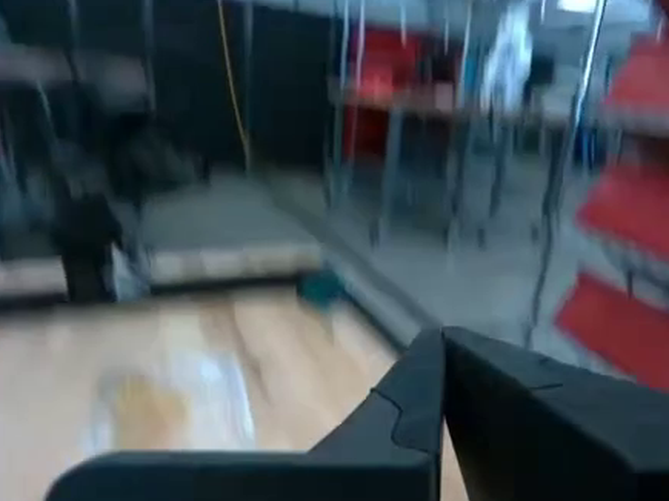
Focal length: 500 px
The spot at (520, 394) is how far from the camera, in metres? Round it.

about 0.06 m

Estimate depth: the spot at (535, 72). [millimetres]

about 3317 mm

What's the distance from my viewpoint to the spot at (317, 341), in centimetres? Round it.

about 68 cm

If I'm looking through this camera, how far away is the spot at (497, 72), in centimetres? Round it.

about 322 cm

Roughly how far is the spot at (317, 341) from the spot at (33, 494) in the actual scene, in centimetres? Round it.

about 35 cm

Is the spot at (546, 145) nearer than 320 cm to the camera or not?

nope

